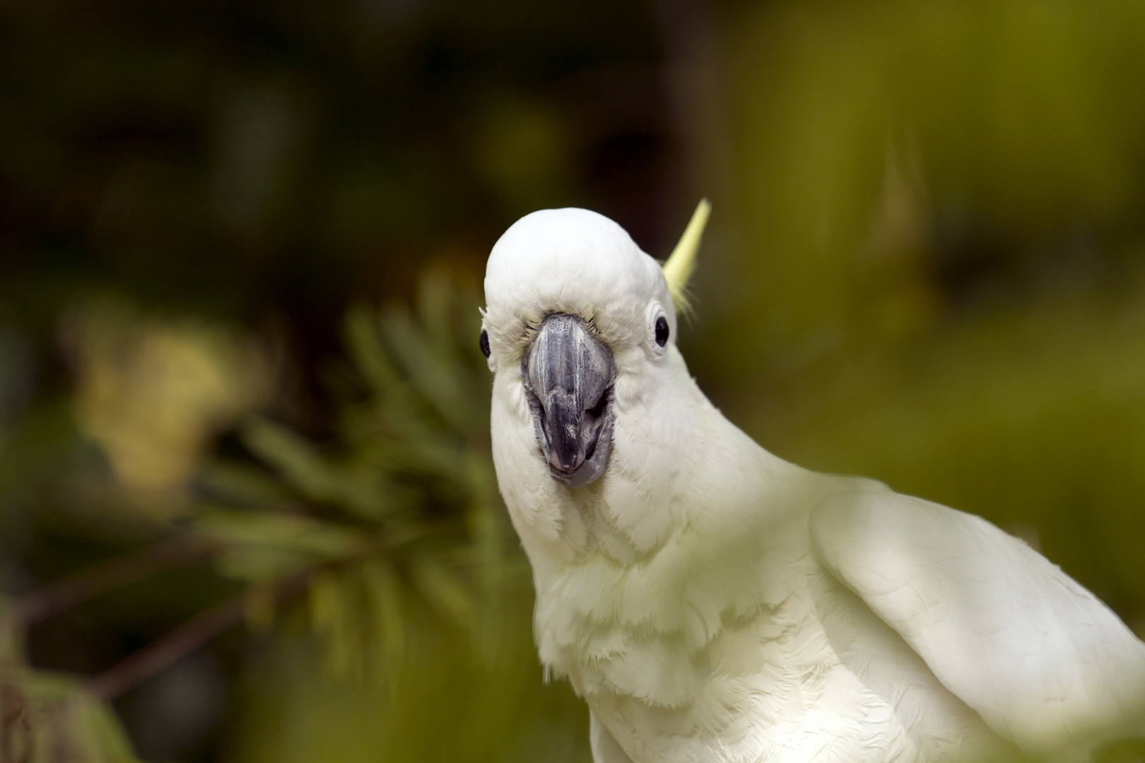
From where the picture was taken, the dark tree branch at (205, 630) is about 37cm away.
